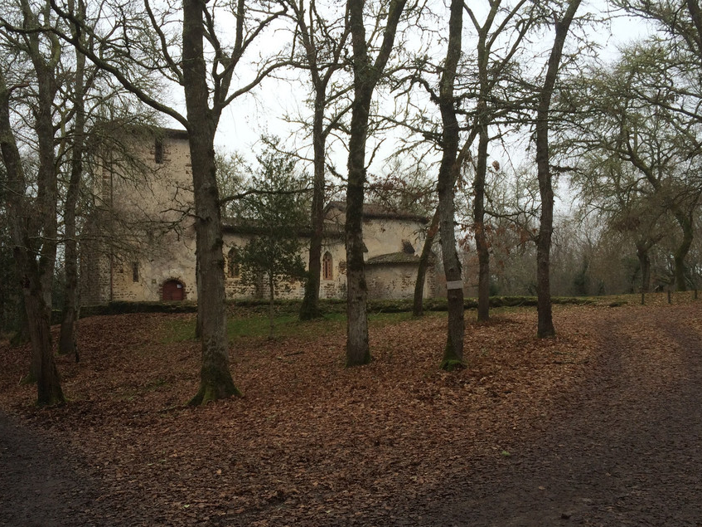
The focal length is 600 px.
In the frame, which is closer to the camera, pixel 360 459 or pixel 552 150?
pixel 360 459

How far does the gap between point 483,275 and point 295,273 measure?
6313 millimetres

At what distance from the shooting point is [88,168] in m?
18.0

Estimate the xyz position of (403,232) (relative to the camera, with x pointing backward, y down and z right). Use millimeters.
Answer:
(-41981, -2090, 3554)

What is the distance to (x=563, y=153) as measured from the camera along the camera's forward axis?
1497 centimetres

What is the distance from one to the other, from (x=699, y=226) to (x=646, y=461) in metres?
33.7

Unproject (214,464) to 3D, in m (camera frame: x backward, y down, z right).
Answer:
(-7.02, 2.38, -1.63)

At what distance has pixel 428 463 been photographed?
6411 millimetres

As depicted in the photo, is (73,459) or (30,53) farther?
(30,53)

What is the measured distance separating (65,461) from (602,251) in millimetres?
33373

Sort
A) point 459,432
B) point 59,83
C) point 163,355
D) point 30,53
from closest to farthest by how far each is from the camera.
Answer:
point 459,432
point 30,53
point 59,83
point 163,355

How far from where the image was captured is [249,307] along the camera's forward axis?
27541mm

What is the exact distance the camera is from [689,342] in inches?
546

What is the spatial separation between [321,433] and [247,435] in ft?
3.71

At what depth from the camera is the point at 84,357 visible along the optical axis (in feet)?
65.7

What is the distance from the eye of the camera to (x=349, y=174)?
41.9 feet

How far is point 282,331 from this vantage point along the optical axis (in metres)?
21.7

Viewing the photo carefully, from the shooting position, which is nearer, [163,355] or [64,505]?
[64,505]

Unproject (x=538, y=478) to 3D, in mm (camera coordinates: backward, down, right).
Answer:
(-5705, 2012, 1747)

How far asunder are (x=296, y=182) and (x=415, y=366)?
894 centimetres

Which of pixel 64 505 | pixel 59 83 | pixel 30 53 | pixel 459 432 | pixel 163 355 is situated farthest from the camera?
pixel 163 355

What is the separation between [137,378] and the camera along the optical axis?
15998 mm

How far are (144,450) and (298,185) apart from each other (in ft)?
41.5
